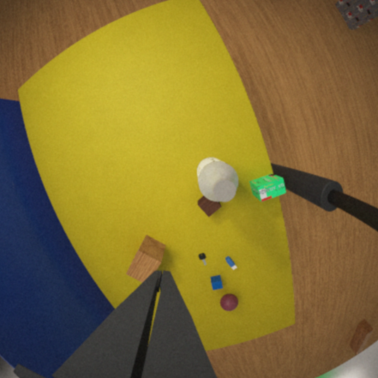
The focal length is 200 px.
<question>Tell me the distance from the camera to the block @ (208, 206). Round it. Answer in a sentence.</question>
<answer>Relative to the camera, the block @ (208, 206) sits at a depth of 0.44 meters.</answer>
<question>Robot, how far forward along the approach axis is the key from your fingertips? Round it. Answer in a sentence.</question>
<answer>Measured along the approach axis, the fingertips are short of the key by 0.35 meters.</answer>
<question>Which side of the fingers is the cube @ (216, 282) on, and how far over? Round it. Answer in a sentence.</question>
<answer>The side-to-side move that centers the gripper on the cube @ (216, 282) is 0.09 meters to the right.</answer>
